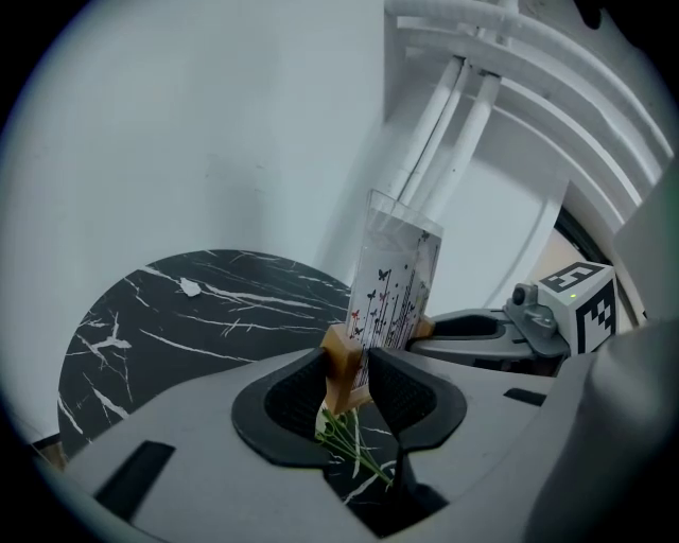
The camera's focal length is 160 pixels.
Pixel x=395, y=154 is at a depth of 681 mm.
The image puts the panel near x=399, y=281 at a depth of 106 mm.
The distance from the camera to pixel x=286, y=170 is 495 mm.
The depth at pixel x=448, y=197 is 524 mm.
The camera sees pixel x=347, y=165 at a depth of 698 mm.
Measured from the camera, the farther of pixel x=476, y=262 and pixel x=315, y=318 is pixel x=476, y=262.
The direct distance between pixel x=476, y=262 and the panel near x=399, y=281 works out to 813 mm.
